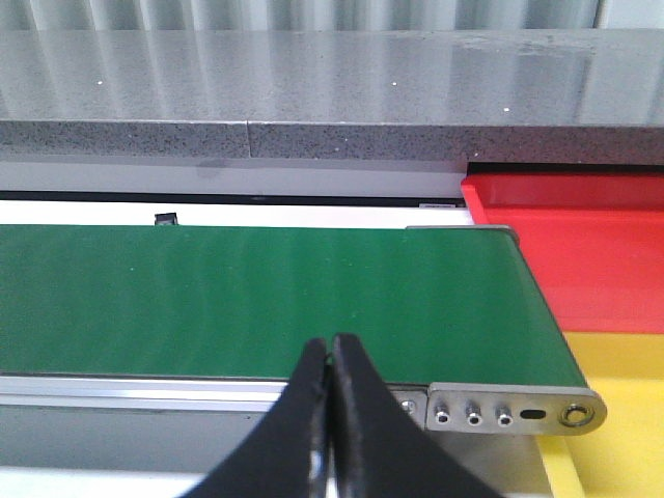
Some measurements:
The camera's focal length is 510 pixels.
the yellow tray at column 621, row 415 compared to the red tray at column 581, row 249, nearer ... yellow tray
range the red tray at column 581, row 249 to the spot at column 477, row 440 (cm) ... 27.6
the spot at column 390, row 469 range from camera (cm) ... 6.6
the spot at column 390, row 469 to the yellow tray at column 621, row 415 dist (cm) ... 30.1
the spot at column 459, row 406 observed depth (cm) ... 24.0
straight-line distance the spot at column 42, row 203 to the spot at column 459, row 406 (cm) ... 52.8
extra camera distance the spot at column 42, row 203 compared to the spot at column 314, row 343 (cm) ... 47.4
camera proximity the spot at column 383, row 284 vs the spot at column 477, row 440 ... spot at column 477, row 440
